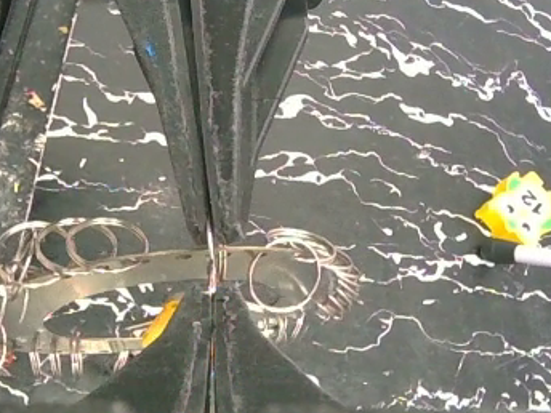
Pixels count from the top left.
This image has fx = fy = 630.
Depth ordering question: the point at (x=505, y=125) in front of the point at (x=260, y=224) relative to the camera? nope
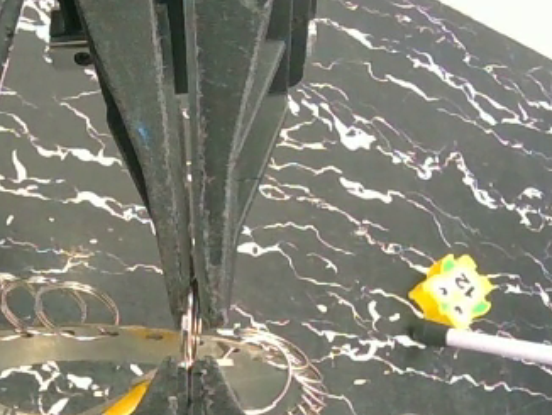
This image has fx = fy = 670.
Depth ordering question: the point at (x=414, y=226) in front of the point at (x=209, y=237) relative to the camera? nope
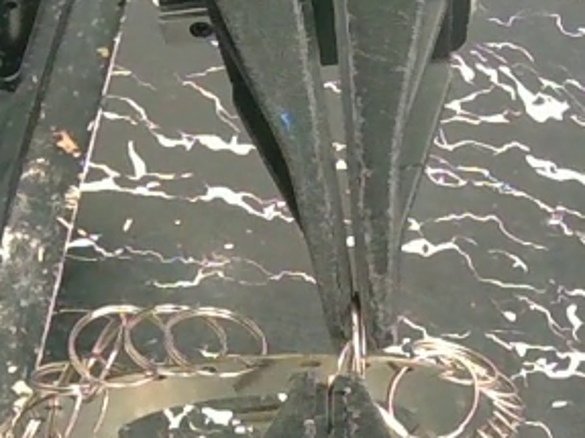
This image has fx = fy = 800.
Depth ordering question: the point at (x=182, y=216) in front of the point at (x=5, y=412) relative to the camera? nope
